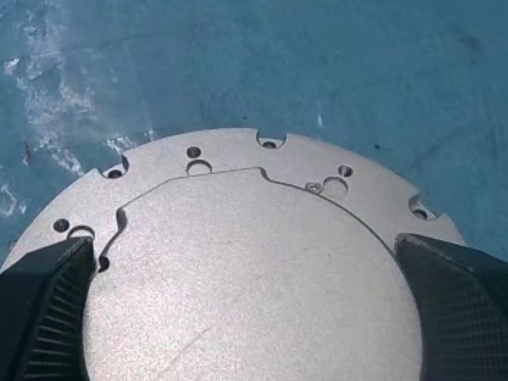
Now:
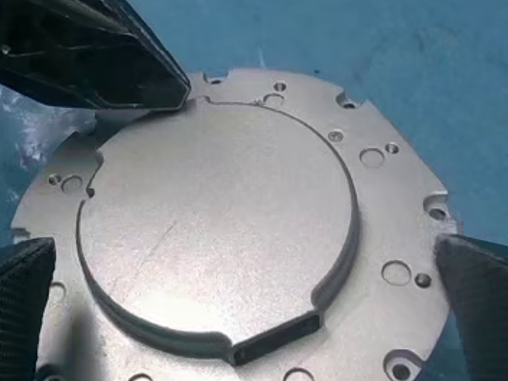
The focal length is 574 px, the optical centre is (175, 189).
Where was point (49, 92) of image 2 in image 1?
moved
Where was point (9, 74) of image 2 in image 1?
moved
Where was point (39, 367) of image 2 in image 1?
on the gripper
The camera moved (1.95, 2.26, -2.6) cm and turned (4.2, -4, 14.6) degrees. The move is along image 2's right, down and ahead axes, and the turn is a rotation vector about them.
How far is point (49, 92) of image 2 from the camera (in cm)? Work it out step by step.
Same point in image 1: it moved, so can't triangulate
Depth by eye ≈ 13.1 cm
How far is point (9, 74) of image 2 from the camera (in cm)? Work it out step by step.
Same point in image 1: it moved, so can't triangulate
Depth by eye ≈ 12.8 cm
